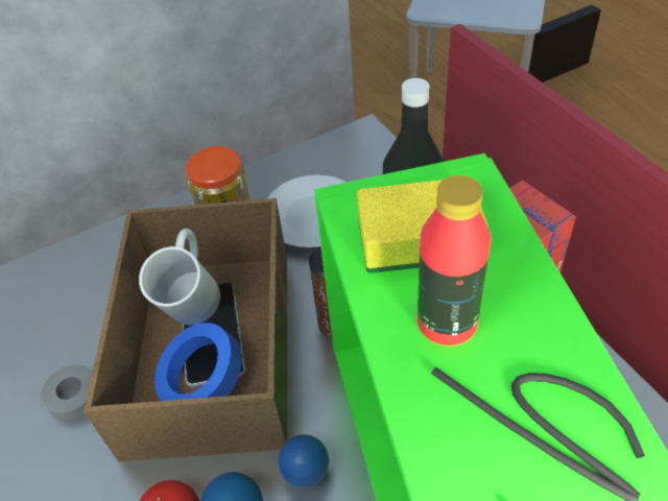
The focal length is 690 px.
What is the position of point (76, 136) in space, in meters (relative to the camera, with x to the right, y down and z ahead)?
(-0.396, -0.176, 1.055)

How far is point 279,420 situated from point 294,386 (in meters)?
0.110

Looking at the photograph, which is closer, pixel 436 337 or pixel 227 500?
pixel 436 337

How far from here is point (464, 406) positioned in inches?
20.13

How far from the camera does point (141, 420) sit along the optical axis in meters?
0.736

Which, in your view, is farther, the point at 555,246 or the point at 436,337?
the point at 555,246

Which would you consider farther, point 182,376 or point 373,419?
point 182,376

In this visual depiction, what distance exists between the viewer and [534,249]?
608 millimetres

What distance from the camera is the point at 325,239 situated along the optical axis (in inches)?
28.09

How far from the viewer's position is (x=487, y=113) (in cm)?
120.0

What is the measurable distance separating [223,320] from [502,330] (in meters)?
0.465

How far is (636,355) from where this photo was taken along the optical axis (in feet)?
3.640

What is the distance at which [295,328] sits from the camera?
91.8 centimetres

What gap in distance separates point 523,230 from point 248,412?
1.132 ft

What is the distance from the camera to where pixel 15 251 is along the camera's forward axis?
1133 mm

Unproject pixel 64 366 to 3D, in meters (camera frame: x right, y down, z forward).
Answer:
(-0.355, 0.153, 0.902)

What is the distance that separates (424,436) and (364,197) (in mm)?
216
